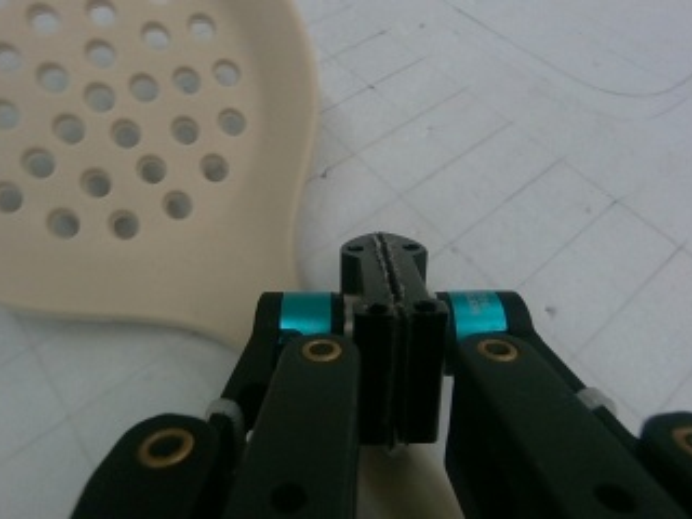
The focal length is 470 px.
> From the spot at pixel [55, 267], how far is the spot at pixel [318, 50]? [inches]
4.2
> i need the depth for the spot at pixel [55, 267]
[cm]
10.3
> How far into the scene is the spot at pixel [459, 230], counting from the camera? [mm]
124
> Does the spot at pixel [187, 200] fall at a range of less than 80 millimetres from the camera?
No
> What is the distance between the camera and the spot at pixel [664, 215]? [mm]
131
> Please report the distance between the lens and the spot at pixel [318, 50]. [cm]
15.9
